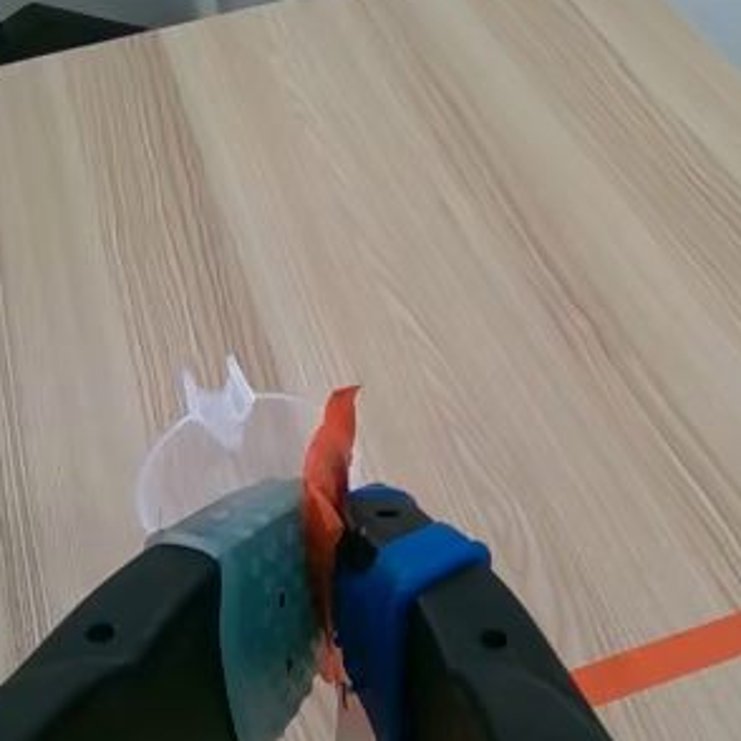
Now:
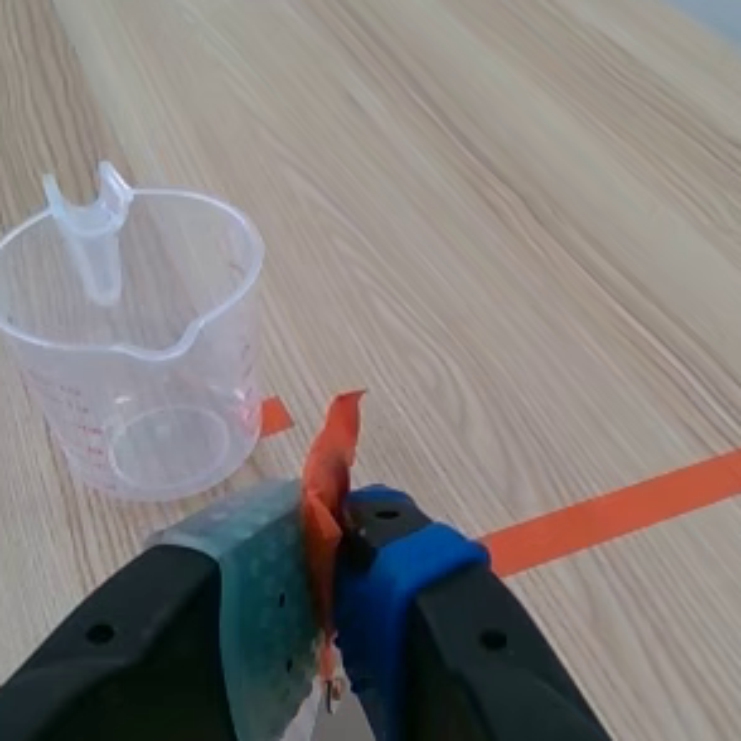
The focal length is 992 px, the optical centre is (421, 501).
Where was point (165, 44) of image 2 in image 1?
[278, 141]
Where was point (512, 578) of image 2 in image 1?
hidden
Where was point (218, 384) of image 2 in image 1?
hidden
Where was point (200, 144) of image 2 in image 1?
[309, 261]
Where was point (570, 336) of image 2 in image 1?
[624, 482]
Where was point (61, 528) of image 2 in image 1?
hidden
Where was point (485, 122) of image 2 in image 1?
[564, 236]
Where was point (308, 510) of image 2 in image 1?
on the gripper
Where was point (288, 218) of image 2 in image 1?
[384, 346]
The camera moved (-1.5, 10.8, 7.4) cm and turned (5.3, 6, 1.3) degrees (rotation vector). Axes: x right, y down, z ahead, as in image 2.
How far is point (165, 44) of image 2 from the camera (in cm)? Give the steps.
Same point in image 1: (278, 141)
Lens distortion: small
Corrected for the turn = (278, 141) rotated by (-5.3, -6, -1.3) degrees = (168, 240)
Shift in y = 240 − 44 = 196 px
Pixels from centre = 240 − 501 = -261 px
Depth = (focal length × move down − pixels from centre × move ahead) ÷ shift = (992 × 10.8 − (-261) × 7.4) ÷ 196 = (10713.6 − (-1931.4)) ÷ 196 = 12645 ÷ 196 = 64.5 cm
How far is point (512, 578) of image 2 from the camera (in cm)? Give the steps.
Same point in image 1: hidden, so can't triangulate
Depth by eye ≈ 34.8 cm
